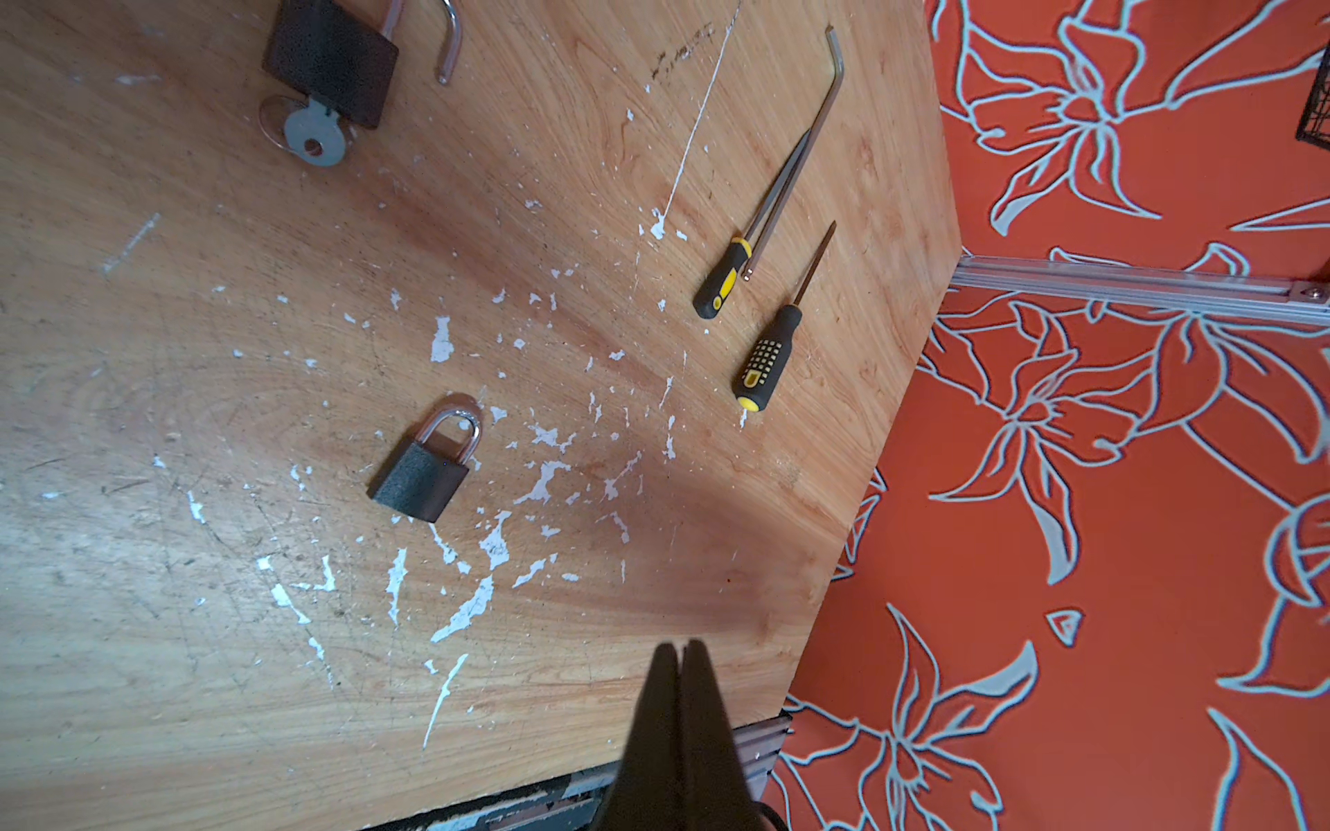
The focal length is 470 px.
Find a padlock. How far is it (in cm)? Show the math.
Location: (418, 480)
Edges: (405, 439), (463, 479)
Apparent size = √((463 − 405)² + (479 − 439)²) = 70 px
True size ≈ 3.1 cm
Depth = focal length × true size ÷ apparent size = 470 × 3.1 ÷ 70 = 20.8 cm
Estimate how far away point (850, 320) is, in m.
0.51
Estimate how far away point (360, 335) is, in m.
0.19
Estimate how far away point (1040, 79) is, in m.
0.49
